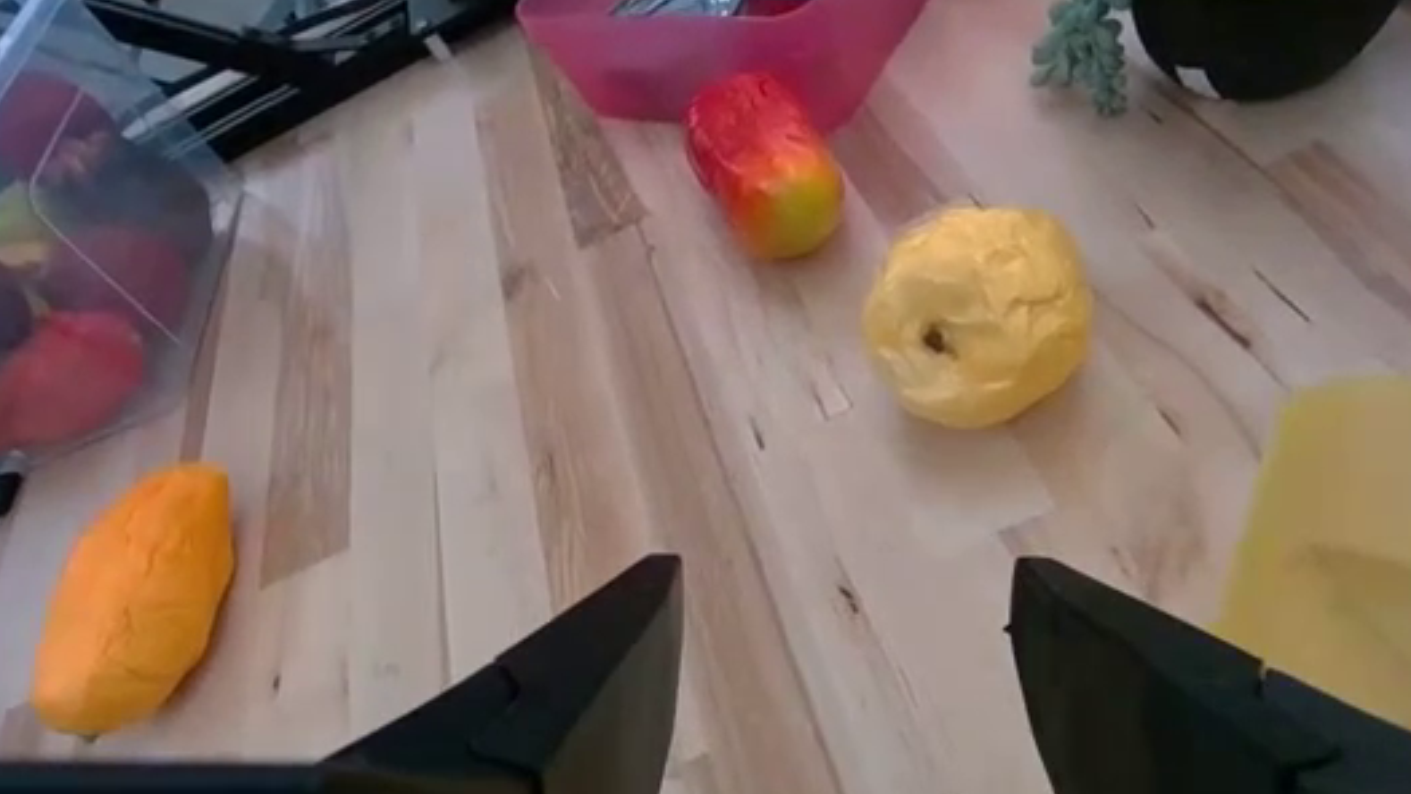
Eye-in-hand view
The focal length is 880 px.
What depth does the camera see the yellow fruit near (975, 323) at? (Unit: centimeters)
26.1 cm
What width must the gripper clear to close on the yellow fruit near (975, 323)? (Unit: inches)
2.7 in
